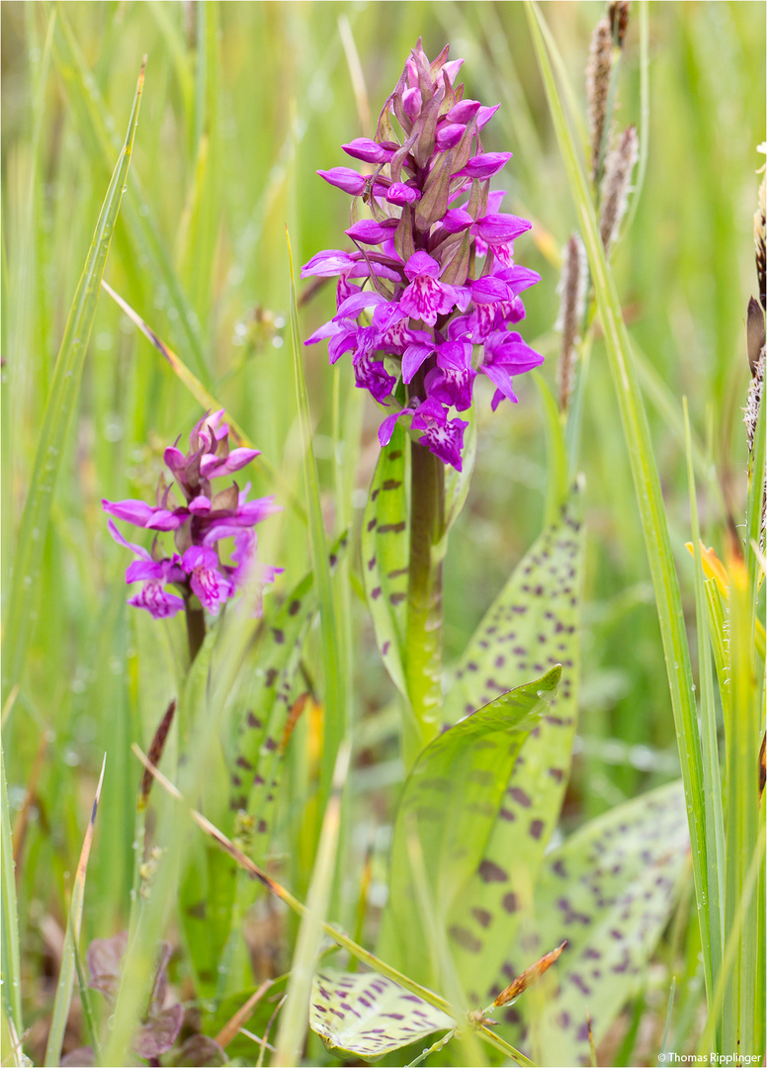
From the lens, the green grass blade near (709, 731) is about 18 centimetres away.
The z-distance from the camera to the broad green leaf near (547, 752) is 24 centimetres.
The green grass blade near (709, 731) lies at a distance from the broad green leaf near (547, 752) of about 6 centimetres.
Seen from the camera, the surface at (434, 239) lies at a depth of 19 centimetres.
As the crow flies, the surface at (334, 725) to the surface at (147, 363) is 12 centimetres.
